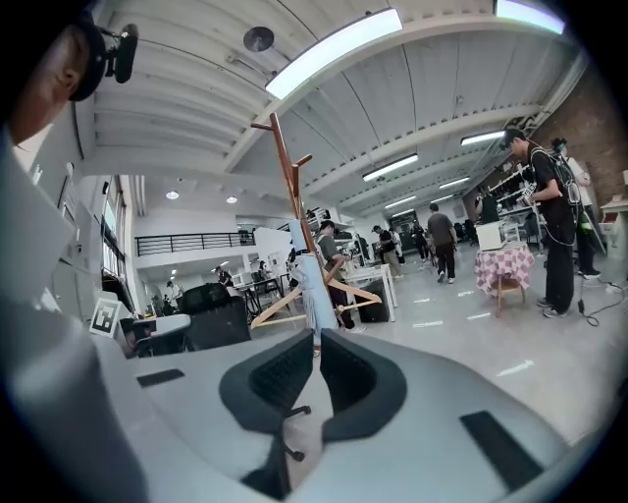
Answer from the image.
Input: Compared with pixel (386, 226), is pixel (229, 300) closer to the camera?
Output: yes
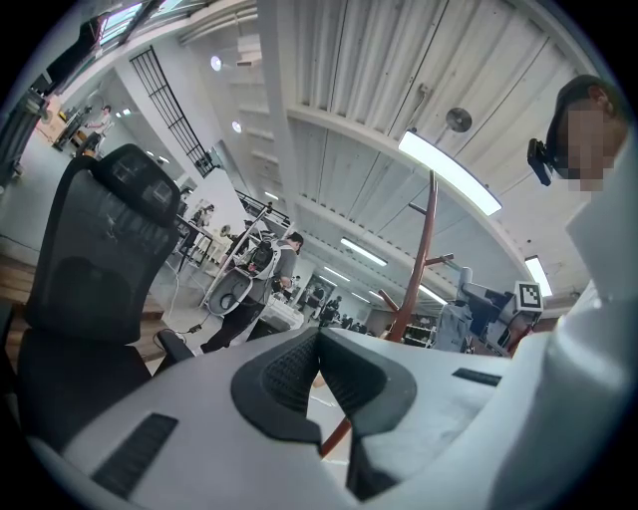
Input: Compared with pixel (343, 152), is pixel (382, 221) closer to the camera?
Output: no
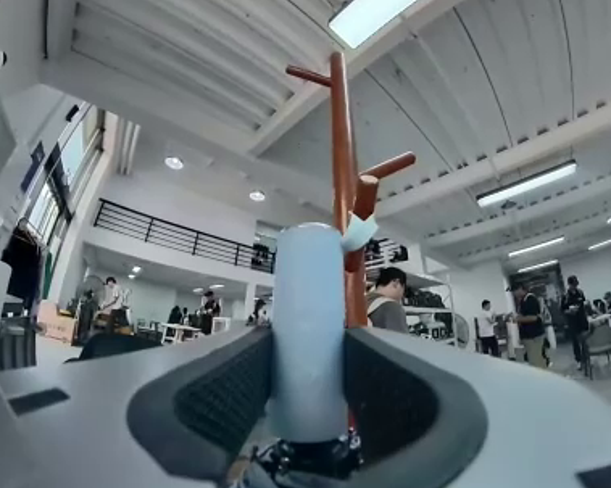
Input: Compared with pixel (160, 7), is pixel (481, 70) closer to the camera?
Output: no
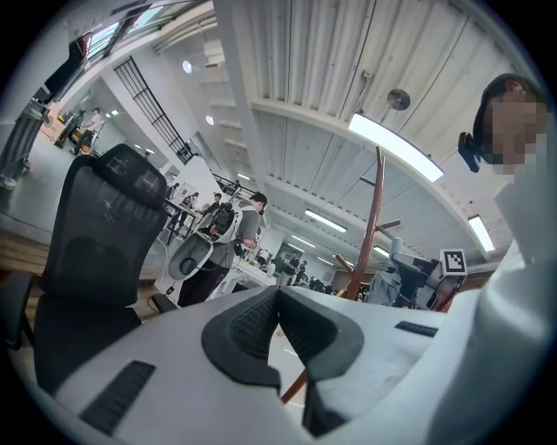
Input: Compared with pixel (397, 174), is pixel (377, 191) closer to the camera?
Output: yes
